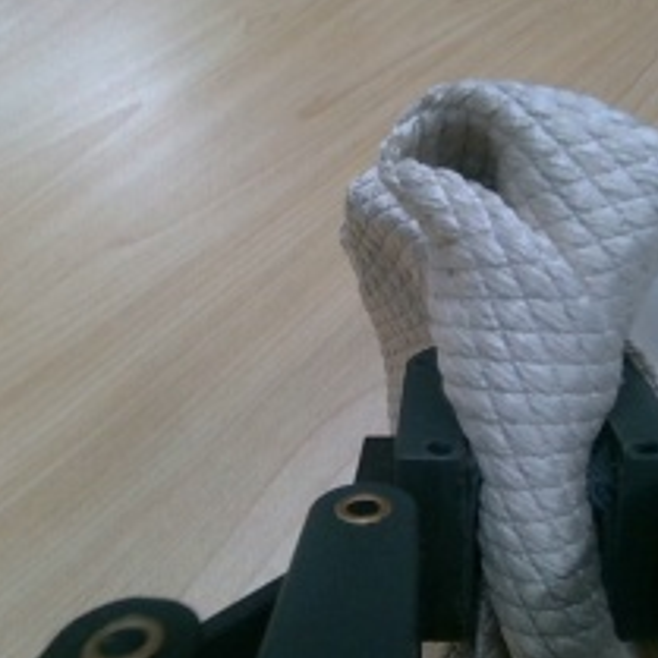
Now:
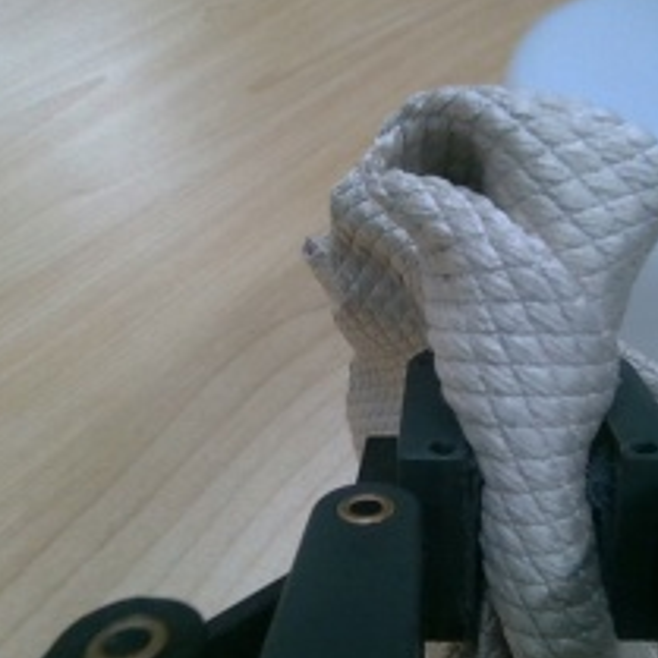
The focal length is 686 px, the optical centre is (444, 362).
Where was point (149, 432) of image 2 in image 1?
[213, 539]
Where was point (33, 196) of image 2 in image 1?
[69, 249]
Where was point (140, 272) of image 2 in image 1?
[192, 340]
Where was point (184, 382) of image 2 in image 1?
[248, 476]
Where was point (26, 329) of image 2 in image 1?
[70, 412]
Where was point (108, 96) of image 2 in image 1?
[146, 125]
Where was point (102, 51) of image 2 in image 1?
[136, 72]
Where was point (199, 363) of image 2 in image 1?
[264, 452]
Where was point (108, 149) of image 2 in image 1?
[149, 190]
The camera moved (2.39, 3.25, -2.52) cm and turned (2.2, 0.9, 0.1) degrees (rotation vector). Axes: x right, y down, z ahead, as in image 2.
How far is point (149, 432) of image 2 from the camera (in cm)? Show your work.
In image 1: (213, 539)
Lens distortion: small
Without the rotation = (213, 539) rotated by (-2.2, -0.9, -0.1) degrees = (199, 569)
Shift in y = 569 - 432 = 137 px
Pixels from centre = 569 - 362 = 207 px
Depth = (focal length · move down - pixels from centre · move ahead) / shift = (686 · 3.25 - 207 · (-2.52)) / 137 = (2229.5 - (-521.64)) / 137 = 2751.14 / 137 = 20.1 cm
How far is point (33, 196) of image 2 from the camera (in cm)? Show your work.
In image 1: (69, 249)
Lens distortion: small
Without the rotation = (69, 249) rotated by (-2.2, -0.9, -0.1) degrees = (57, 276)
Shift in y = 276 - 196 = 80 px
Pixels from centre = 276 - 362 = -86 px
Depth = (focal length · move down - pixels from centre · move ahead) / shift = (686 · 3.25 - (-86) · (-2.52)) / 80 = (2229.5 - 216.72) / 80 = 2012.78 / 80 = 25.2 cm
